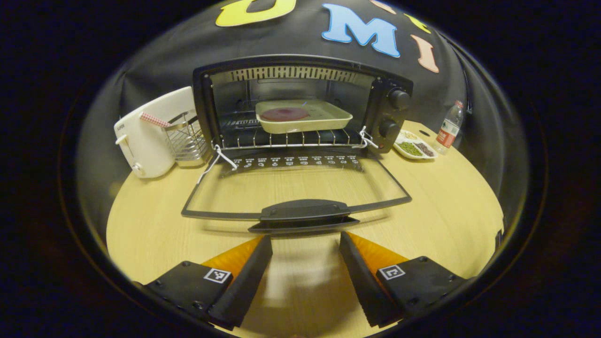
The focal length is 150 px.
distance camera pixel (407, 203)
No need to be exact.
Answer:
approx. 21 centimetres
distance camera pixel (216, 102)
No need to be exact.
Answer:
approx. 20 centimetres
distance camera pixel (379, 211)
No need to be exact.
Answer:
approx. 20 centimetres
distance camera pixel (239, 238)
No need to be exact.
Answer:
approx. 16 centimetres
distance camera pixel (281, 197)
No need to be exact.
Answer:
approx. 22 centimetres
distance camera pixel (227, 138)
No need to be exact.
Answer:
approx. 25 centimetres
